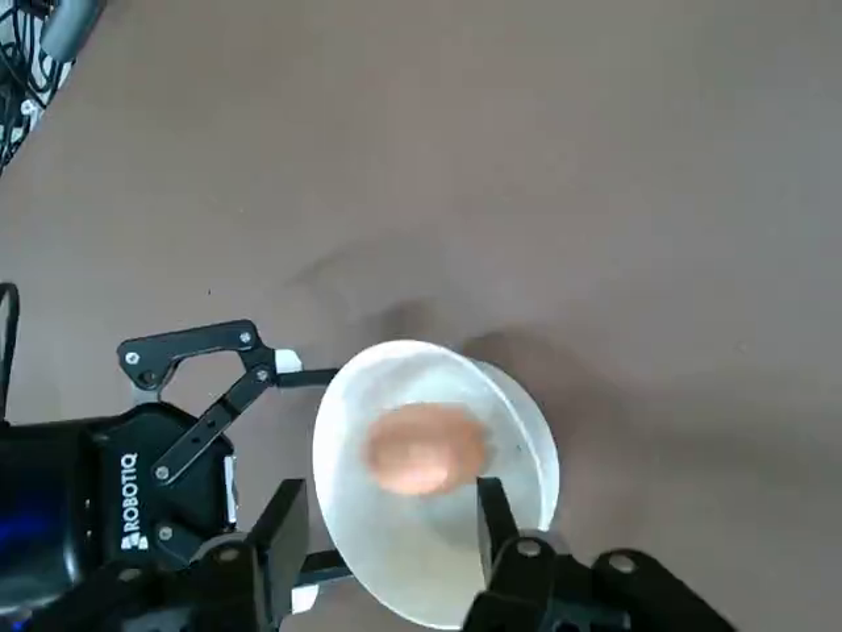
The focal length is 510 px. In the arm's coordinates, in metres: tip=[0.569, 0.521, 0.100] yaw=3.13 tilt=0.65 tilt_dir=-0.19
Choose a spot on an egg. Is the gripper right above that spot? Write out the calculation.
Egg: pixel (421, 449)
Where the gripper would land: (517, 441)
Error right in the image: about -0.029 m
Error up in the image: about -0.001 m
Image right, in the arm's axes = (cos(yaw), sin(yaw)) = (cos(3.13), sin(3.13)) = (-1.000, 0.012)
Image up, in the arm's axes = (-sin(yaw), cos(yaw)) = (-0.012, -1.000)
Move = error right * image right + error up * image up = -0.029 * (-1.000, 0.012) + (-0.001) * (-0.012, -1.000) = (0.029, 0.001) m
Goal = tip + move = (0.569, 0.521) + (0.029, 0.001) = (0.598, 0.522) m
Distance to move = sqrt(0.029^2 + 0.001^2) = 0.029 m
Lined up (within 0.02 m)? 0.029 >= 0.02, so no
